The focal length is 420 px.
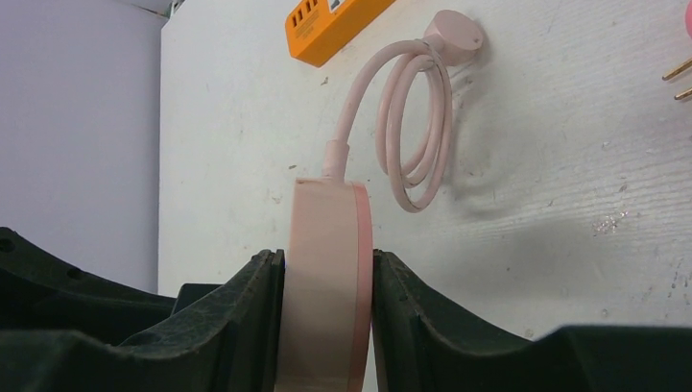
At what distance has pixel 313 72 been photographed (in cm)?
42.3

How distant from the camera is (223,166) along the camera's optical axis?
21.67 inches

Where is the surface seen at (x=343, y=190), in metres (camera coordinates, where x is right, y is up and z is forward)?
(-0.001, 0.002, 0.147)

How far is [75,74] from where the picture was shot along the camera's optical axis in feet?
2.244

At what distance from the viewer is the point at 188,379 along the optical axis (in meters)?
0.051

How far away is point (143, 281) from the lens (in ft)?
2.322

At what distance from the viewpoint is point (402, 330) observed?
8.4 centimetres

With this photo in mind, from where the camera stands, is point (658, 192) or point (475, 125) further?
point (475, 125)

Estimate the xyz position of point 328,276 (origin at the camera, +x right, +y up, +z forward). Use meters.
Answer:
(-0.005, -0.025, 0.127)

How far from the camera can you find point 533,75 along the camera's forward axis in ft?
0.852

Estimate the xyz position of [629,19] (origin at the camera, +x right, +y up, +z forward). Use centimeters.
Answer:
(14.9, 9.3, 22.5)

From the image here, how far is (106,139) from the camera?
70.3cm

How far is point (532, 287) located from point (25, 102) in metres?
0.745

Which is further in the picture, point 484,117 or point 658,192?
point 484,117

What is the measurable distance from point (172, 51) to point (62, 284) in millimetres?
643

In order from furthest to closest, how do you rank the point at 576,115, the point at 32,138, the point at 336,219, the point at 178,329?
the point at 32,138
the point at 576,115
the point at 336,219
the point at 178,329

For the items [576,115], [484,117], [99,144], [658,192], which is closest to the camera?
[658,192]

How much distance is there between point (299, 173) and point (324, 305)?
1.009 feet

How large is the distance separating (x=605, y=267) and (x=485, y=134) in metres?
0.108

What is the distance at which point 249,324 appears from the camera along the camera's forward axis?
87 mm

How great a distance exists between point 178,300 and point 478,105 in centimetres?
22.1

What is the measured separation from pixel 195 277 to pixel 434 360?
0.579 m
